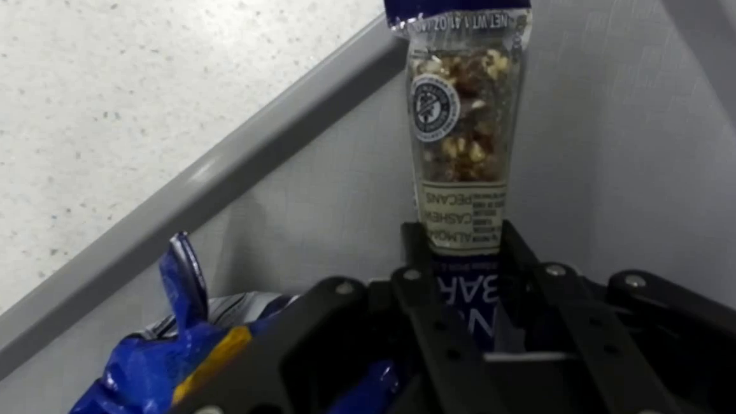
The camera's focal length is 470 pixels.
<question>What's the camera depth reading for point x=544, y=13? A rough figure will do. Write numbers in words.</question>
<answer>Eighteen centimetres</answer>
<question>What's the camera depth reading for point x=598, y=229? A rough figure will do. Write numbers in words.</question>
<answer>Twenty centimetres</answer>
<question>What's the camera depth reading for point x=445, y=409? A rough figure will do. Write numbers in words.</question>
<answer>Seven centimetres</answer>
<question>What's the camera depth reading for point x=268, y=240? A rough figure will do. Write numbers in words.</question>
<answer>Nineteen centimetres</answer>
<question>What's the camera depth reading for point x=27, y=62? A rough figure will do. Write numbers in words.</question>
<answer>Eighteen centimetres</answer>
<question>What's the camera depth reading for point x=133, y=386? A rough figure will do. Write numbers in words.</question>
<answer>Sixteen centimetres</answer>
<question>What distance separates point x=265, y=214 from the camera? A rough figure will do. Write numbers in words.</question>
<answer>Nineteen centimetres</answer>
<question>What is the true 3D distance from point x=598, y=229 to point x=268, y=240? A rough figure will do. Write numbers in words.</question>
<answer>Fourteen centimetres</answer>
